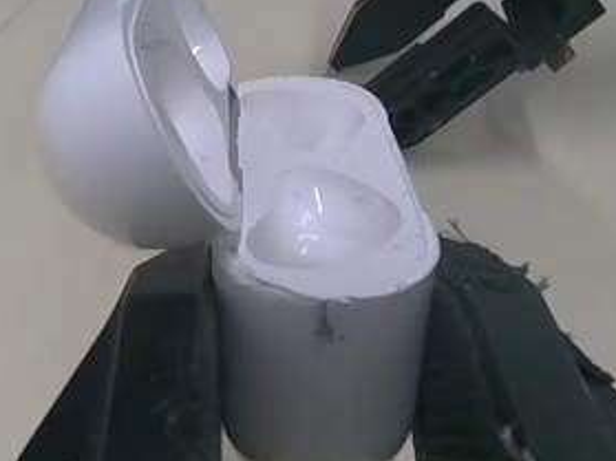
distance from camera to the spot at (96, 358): 72 millimeters
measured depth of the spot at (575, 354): 73 millimeters
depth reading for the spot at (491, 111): 323 millimeters
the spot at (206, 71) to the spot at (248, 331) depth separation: 22 millimeters
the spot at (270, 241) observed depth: 81 millimeters
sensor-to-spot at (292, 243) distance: 81 millimeters
